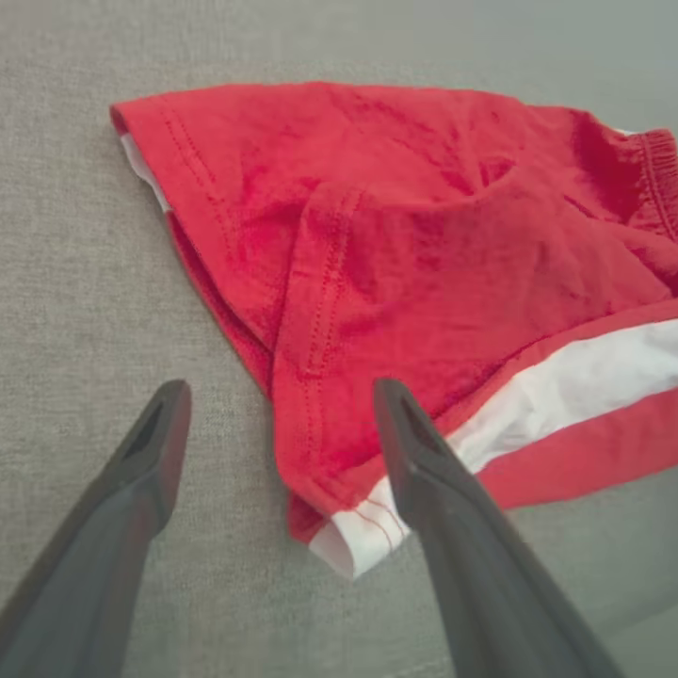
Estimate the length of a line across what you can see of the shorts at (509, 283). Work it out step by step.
Actual size ≈ 20.1 cm
Edges: (441, 88), (583, 494)
Size in the image = sqrt((583 - 441)^2 + (494 - 88)^2) = 430 px
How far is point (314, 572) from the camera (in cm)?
14.6
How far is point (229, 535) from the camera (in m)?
0.139
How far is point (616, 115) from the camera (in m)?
0.391
